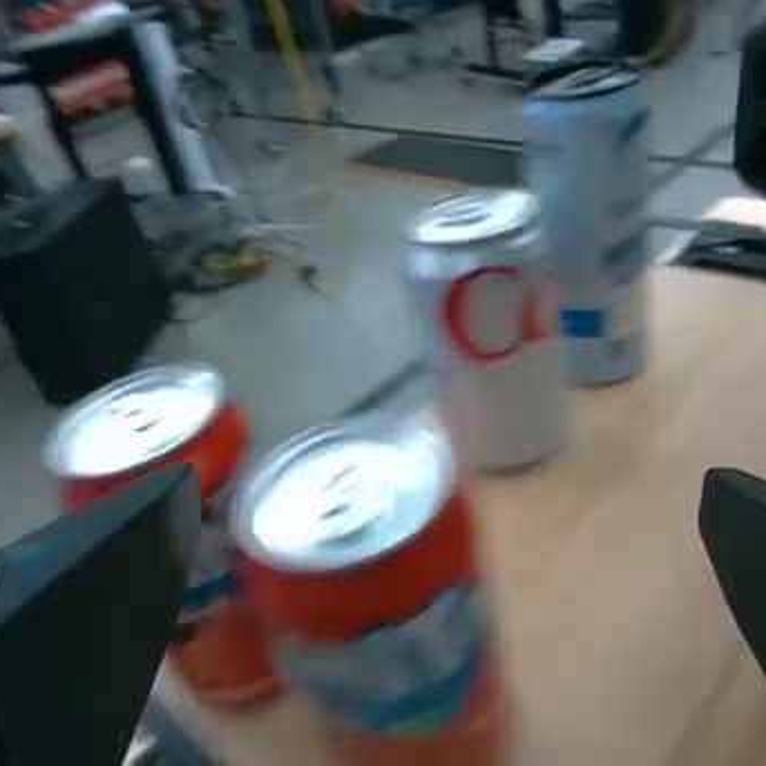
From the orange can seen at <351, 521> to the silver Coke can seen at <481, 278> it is 14.5 centimeters.
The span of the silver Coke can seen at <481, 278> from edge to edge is 5.7 centimeters.
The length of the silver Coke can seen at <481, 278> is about 12.5 centimeters.
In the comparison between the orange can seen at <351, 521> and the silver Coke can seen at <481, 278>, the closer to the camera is the orange can.
